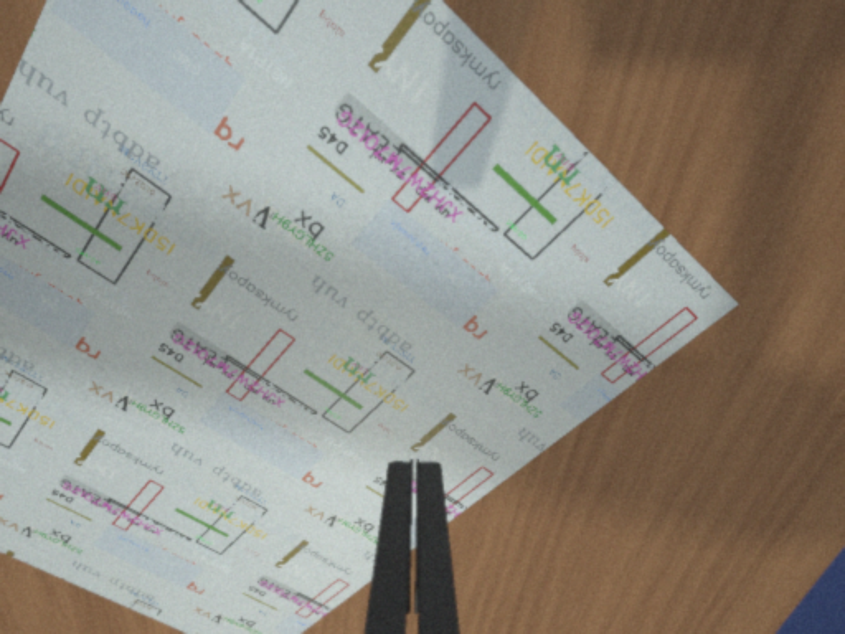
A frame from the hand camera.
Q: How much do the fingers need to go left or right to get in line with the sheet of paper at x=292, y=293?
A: 4.1 cm left
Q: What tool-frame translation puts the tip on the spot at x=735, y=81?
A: 8.7 cm right / 8.8 cm up / 5.7 cm forward
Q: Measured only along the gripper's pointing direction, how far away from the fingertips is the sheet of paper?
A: ~5.7 cm
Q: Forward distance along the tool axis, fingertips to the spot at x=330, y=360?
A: ~5.6 cm
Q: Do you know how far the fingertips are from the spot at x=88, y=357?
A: ~13.2 cm
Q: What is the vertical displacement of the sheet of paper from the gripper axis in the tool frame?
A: 2.3 cm up
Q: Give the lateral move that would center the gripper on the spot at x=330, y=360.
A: 3.1 cm left
